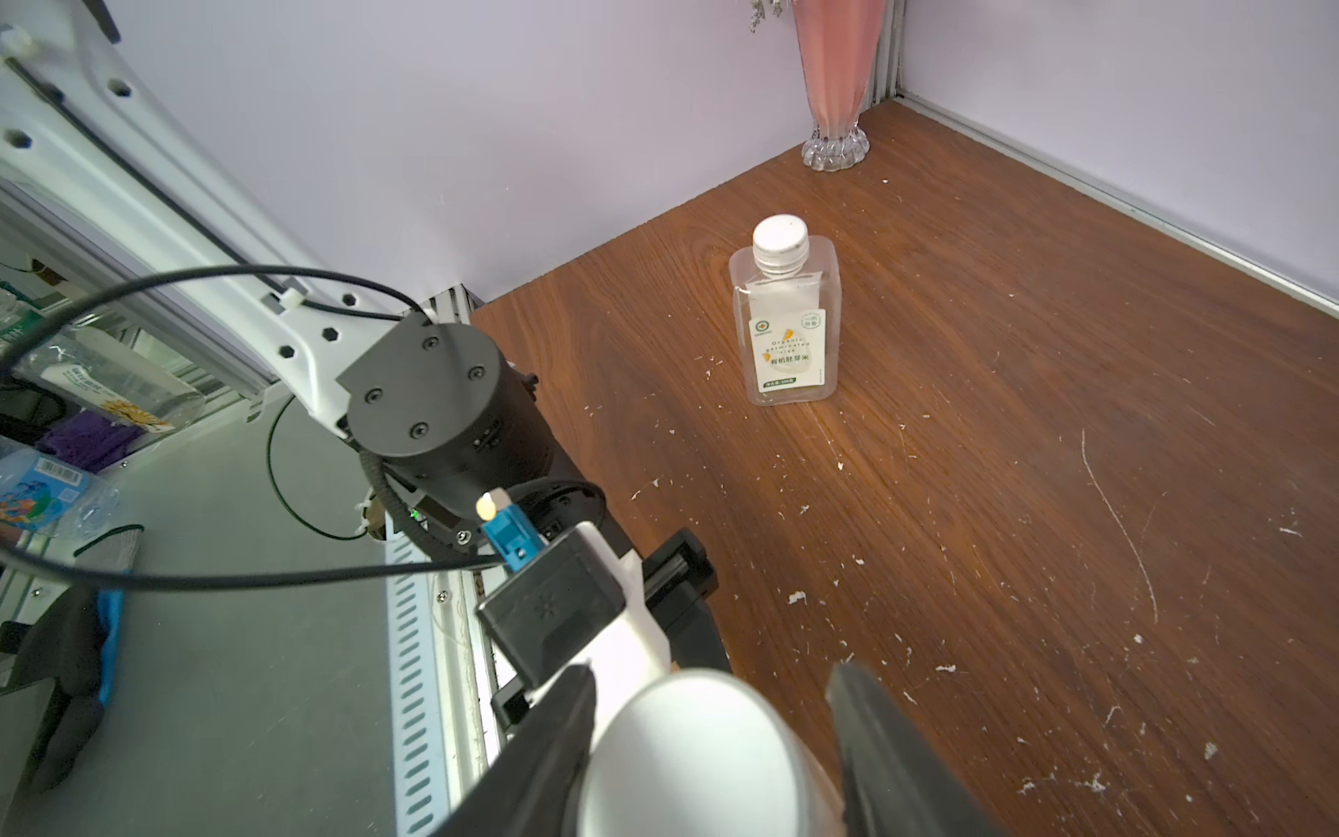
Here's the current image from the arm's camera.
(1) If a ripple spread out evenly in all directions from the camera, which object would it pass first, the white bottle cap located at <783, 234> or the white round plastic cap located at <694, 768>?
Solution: the white round plastic cap
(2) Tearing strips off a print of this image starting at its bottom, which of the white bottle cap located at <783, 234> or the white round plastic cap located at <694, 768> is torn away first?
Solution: the white round plastic cap
